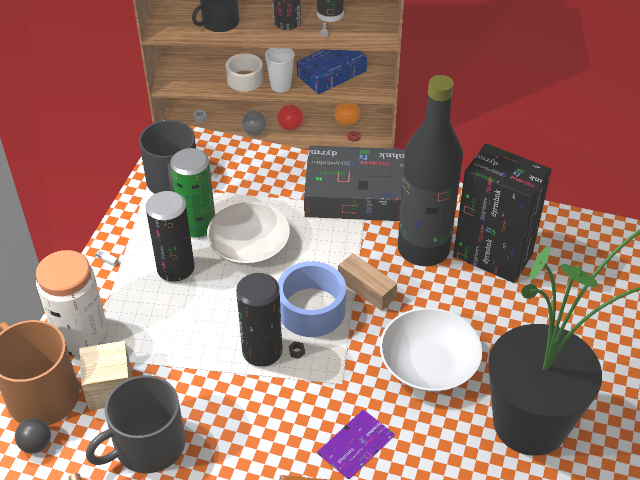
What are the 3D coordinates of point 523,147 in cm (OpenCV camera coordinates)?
(53.2, -24.2, 273.3)

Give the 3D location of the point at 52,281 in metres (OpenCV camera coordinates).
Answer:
(-0.328, 0.051, 1.283)

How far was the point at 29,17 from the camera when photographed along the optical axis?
3122 millimetres

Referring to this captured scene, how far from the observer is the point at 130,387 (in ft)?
4.15

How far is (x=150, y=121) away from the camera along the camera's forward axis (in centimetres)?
280.6

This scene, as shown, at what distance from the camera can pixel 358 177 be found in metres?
1.53

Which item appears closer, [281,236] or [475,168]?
[475,168]

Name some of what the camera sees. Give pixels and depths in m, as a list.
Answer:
- bottle [430, 181]: 1.356 m
- jar [72, 299]: 1.289 m

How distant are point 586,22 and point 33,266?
5.990 ft

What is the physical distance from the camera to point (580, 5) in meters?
3.15

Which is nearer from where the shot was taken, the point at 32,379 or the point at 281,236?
the point at 32,379

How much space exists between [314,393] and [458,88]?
1.72 meters

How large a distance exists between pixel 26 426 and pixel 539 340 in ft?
2.04

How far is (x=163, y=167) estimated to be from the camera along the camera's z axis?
1.53 m

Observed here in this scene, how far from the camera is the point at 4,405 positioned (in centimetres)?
132.6

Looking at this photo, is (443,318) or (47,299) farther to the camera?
(443,318)

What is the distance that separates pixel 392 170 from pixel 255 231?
0.22 m

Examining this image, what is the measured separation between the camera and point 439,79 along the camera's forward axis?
128.7cm
